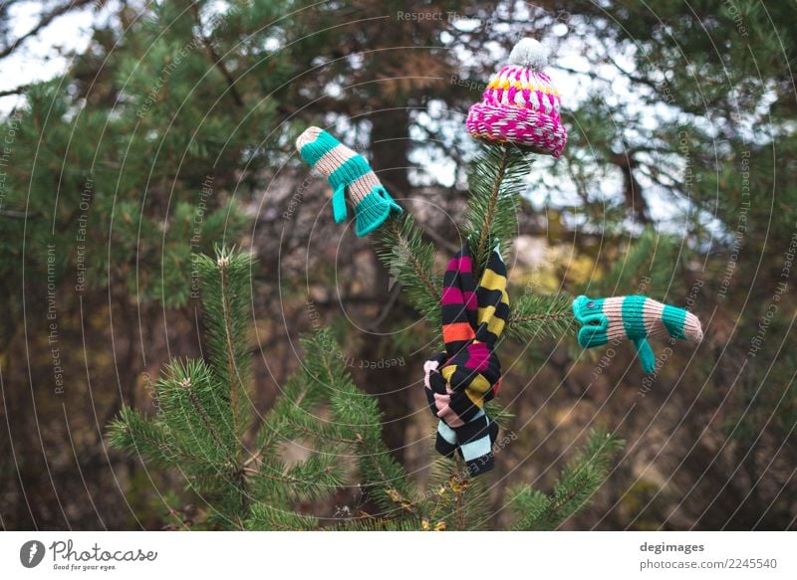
The teal knitted mitten near (633, 323) and the pine branch near (494, 197) are 0.33m apart.
The striped knitted scarf near (467, 360) and the spot at (231, 399) are 0.54m apart.
The spot at (485, 377) and the pink knitted hat near (521, 103) are 0.47m apart.
The spot at (231, 278) and the spot at (203, 481) are 0.42m apart.
The camera's distance to the striped knitted scarf comes out to 2.03m.
Measured from the camera, the pine branch near (494, 197) is 2.08m away.
Judging by eye, the teal knitted mitten near (633, 323) is 2.07m from the camera.
The camera's distance to the pink knitted hat near (521, 103) comes out to 2.00m.
